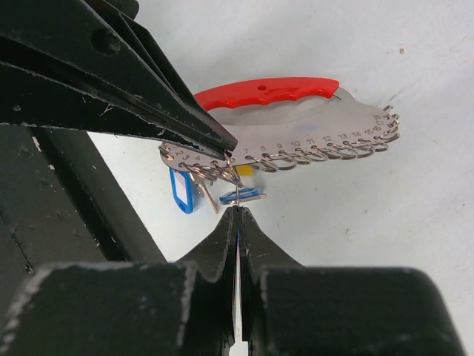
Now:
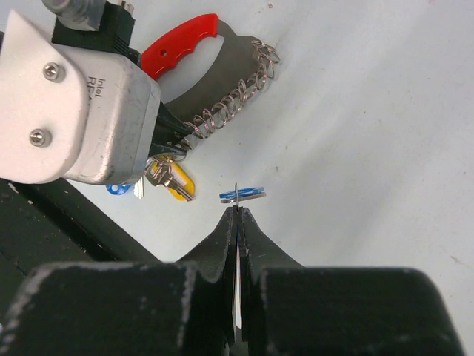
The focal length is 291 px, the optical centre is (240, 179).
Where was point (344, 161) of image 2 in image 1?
[422, 248]
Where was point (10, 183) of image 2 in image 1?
[35, 137]
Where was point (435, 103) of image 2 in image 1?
out of view
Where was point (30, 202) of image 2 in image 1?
[52, 167]
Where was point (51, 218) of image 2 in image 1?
[69, 193]
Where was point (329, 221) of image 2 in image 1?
hidden
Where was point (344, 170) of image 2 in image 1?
[419, 258]
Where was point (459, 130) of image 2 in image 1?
out of view
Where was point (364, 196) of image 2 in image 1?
hidden
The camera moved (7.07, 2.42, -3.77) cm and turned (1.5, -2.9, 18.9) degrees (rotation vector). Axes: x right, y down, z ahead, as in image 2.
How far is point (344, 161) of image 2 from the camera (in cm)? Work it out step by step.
Match in image 1: (422, 248)
Lens distortion: small
With the camera's turn undone = (422, 248) rotated by (-1.5, 2.9, -18.9) degrees = (458, 191)
Parallax in x = 458 - 344 = 114 px
Pixels from centre = 458 - 240 = 218 px
Depth = (focal length * move right - pixels from centre * move ahead) / parallax = (291 * 7.07 - 218 * (-3.77)) / 114 = (2057.37 - (-821.86)) / 114 = 2879.23 / 114 = 25.3 cm
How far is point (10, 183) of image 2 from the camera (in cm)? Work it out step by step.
Match in image 1: (35, 137)
Lens distortion: small
With the camera's turn undone = (35, 137) rotated by (-1.5, 2.9, -18.9) degrees = (55, 210)
Parallax in x = 55 - 10 = 45 px
Pixels from centre = 55 - 240 = -185 px
Depth = (focal length * move right - pixels from centre * move ahead) / parallax = (291 * 7.07 - (-185) * (-3.77)) / 45 = (2057.37 - 697.45) / 45 = 1359.92 / 45 = 30.2 cm
